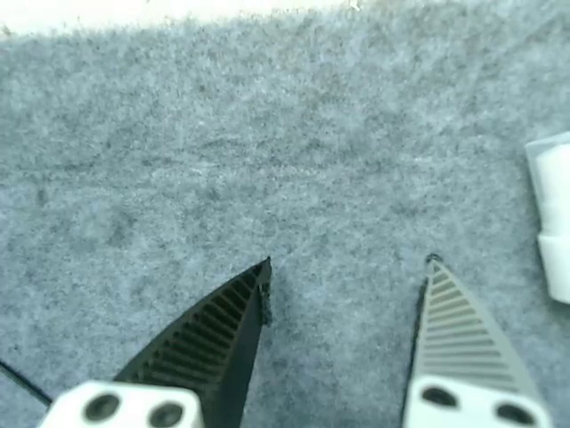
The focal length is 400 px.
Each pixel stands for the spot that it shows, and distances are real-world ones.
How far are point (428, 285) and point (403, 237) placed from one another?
16mm

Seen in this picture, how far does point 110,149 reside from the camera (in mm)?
131

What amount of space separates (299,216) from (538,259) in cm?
6.8

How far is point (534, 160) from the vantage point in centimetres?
10.3

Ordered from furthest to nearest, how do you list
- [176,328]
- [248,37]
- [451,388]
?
[248,37]
[176,328]
[451,388]

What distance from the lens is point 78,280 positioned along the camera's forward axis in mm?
139

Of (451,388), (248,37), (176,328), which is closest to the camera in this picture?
(451,388)

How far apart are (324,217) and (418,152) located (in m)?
0.032

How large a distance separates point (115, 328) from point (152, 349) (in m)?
0.059

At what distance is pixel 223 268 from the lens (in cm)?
12.9

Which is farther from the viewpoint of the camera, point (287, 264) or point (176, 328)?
point (287, 264)

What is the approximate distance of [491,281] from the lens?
0.377 feet

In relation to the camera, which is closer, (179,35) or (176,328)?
(176,328)

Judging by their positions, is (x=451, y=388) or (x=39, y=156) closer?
(x=451, y=388)

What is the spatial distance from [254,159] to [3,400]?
135 mm

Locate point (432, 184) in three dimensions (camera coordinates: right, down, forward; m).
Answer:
(0.042, -0.009, 0.114)

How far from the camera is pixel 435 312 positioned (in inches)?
3.91

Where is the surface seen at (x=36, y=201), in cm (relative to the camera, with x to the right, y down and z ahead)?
(-8.5, -0.4, 13.8)

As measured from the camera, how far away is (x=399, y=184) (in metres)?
0.116

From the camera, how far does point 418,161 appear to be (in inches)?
4.50

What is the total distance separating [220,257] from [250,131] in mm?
41

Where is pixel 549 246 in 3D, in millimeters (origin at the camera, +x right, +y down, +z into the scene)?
(66, 8, 100)

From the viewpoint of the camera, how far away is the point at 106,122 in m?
0.130
